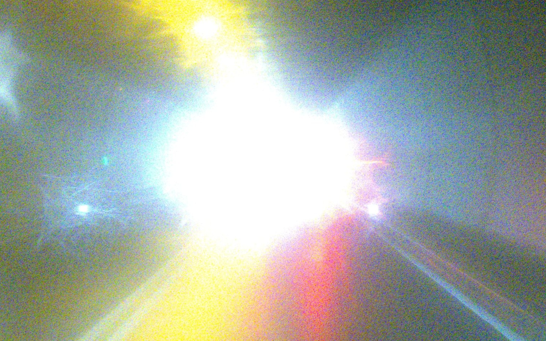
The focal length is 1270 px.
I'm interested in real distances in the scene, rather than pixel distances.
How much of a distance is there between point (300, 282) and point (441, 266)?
9.86m

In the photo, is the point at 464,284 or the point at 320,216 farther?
the point at 320,216

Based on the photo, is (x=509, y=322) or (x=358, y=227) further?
(x=358, y=227)

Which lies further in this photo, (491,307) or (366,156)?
(366,156)

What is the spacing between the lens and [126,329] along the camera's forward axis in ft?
36.7

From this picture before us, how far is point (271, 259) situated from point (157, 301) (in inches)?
534

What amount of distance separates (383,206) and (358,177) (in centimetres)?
80

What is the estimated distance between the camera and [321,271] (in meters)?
26.6

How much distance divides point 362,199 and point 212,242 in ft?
18.6

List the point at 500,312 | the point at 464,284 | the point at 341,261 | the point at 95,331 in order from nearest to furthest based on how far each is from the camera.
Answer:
the point at 95,331 → the point at 500,312 → the point at 464,284 → the point at 341,261

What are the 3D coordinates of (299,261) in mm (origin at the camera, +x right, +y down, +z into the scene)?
(552, 1899, 26626)

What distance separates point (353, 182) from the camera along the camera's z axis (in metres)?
26.7

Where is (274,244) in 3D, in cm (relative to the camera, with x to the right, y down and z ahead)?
(3, 155, 2675)

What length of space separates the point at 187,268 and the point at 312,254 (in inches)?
391

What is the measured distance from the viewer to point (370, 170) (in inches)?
1052

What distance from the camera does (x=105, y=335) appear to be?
10576mm

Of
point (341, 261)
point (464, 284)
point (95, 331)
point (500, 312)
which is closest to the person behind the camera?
point (95, 331)

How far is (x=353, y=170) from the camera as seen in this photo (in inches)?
1050

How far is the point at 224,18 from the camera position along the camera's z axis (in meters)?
32.3

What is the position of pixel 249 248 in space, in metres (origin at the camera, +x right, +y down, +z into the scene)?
(-0.49, 1.64, 26.75)

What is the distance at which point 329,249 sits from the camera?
26.7 meters

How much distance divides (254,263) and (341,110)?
12.1 feet

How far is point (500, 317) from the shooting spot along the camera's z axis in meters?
11.7
